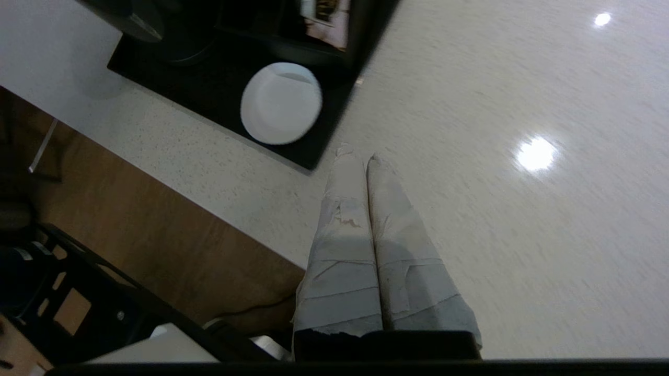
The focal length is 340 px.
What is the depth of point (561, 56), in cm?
34.2
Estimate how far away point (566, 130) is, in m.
0.33
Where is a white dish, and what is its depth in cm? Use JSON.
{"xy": [281, 102], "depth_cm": 41.3}
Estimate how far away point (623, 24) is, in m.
0.33
